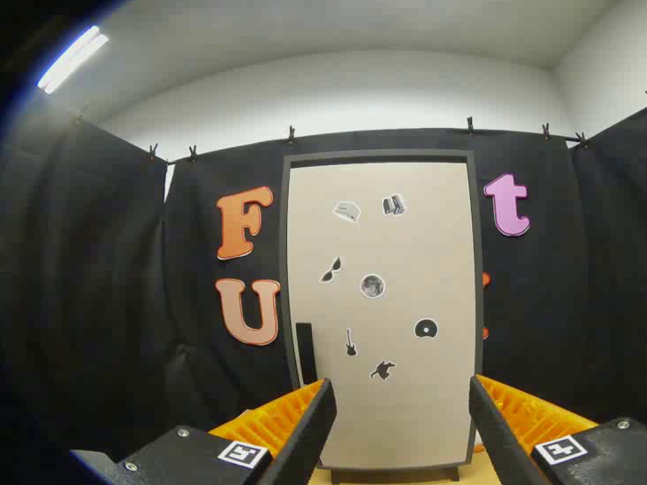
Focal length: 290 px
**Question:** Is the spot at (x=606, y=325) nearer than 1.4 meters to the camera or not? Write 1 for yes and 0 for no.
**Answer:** 1

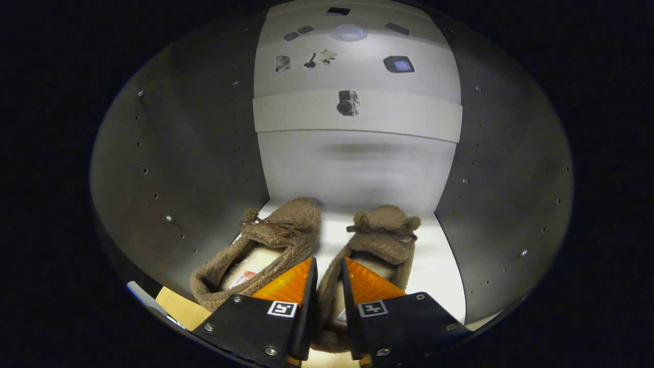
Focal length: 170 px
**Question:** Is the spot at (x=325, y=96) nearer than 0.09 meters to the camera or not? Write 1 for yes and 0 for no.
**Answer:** 0

